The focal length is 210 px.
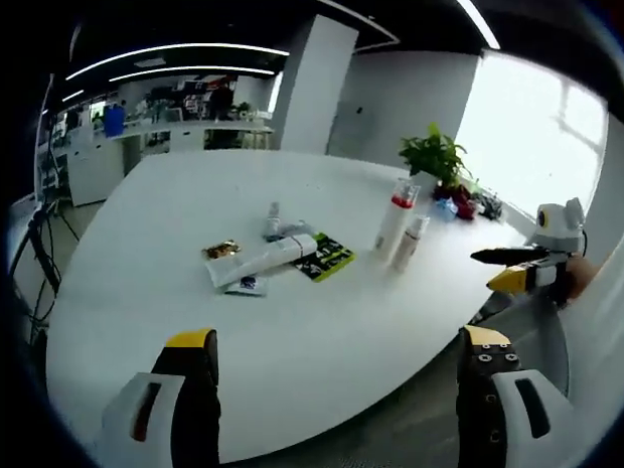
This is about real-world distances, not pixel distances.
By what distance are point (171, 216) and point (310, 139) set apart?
2.747 meters

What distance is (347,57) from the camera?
2166mm

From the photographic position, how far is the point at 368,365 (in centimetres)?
21.8

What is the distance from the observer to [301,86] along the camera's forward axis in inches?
88.94

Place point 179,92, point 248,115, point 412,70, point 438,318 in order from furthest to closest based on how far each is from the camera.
point 248,115
point 179,92
point 412,70
point 438,318

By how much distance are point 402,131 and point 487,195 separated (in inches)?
63.83

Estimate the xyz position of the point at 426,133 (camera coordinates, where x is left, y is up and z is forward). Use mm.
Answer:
(-1349, 1242, 2102)

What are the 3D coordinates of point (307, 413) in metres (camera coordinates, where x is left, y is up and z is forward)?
(0.010, -0.180, 0.159)

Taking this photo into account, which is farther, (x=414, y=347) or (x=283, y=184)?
(x=283, y=184)

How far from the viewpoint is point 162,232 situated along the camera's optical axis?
353mm

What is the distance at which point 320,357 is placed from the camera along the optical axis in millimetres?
222

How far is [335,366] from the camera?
0.700ft

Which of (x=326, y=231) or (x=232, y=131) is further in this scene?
(x=232, y=131)

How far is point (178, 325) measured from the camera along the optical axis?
0.211 meters

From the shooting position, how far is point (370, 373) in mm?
208

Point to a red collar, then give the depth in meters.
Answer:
(402, 203), 0.366 meters

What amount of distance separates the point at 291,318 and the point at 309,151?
9.696 feet

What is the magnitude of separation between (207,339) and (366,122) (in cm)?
339.6
